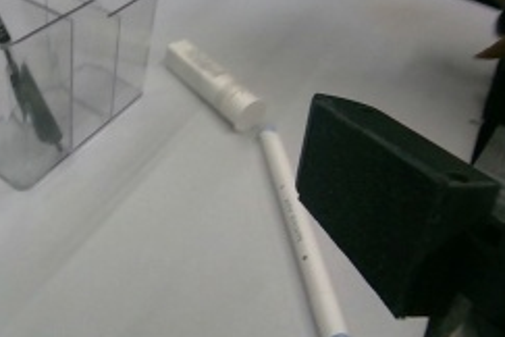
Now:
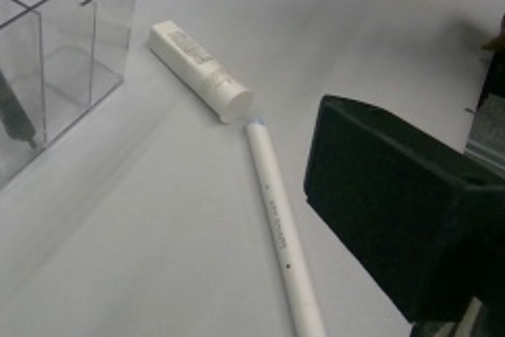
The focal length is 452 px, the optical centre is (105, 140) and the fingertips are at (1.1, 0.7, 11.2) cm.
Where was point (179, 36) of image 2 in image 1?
[194, 53]
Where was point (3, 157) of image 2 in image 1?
[32, 158]
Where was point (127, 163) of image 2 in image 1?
[148, 167]
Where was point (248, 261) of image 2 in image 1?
[265, 254]
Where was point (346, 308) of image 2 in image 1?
[363, 299]
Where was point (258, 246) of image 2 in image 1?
[275, 240]
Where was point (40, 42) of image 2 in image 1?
[71, 52]
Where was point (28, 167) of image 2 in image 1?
[55, 169]
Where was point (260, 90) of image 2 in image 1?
[271, 101]
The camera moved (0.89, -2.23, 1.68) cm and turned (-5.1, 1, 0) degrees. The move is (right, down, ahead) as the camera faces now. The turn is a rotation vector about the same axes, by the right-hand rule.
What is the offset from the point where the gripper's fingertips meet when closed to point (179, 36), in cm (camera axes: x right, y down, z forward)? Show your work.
Match in image 1: (194, 53)
Lens distortion: small
Without the rotation = (194, 53) rotated by (5.1, -1, 0) degrees = (188, 11)
Shift in y = 11 - 36 = -25 px
Pixels from centre = 11 - 140 = -129 px
Depth = (focal length · move down - pixels from centre · move ahead) / shift = (452 · (-2.23) - (-129) · 1.68) / (-25) = (-1007.96 - (-216.72)) / (-25) = -791.24 / (-25) = 31.6 cm
Right of the camera = (x - centre x) · depth / focal length = (179 - 105) · 31.6 / 452 = 5.2 cm
Down from the camera = (y - centre y) · depth / focal length = (36 - 140) · 31.6 / 452 = -7.3 cm
Offset = (right, down, depth) - fingertips = (5.2, -7.3, 31.6) - (1.1, 0.7, 11.2) = (4.1, -8.0, 20.4) cm
Between the fingers? no
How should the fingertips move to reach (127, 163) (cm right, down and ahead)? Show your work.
Match in image 1: (148, 167)
Lens distortion: small
Without the rotation = (148, 167) rotated by (5.1, -1, 0) degrees = (140, 127)
Shift in y = 127 - 163 = -36 px
Pixels from centre = 127 - 140 = -13 px
Depth = (focal length · move down - pixels from centre · move ahead) / shift = (452 · (-2.23) - (-13) · 1.68) / (-36) = (-1007.96 - (-21.84)) / (-36) = -986.12 / (-36) = 27.4 cm
Right of the camera = (x - centre x) · depth / focal length = (127 - 105) · 27.4 / 452 = 1.3 cm
Down from the camera = (y - centre y) · depth / focal length = (163 - 140) · 27.4 / 452 = 1.4 cm
Offset = (right, down, depth) - fingertips = (1.3, 1.4, 27.4) - (1.1, 0.7, 11.2) = (0.2, 0.7, 16.2) cm
Between the fingers? no
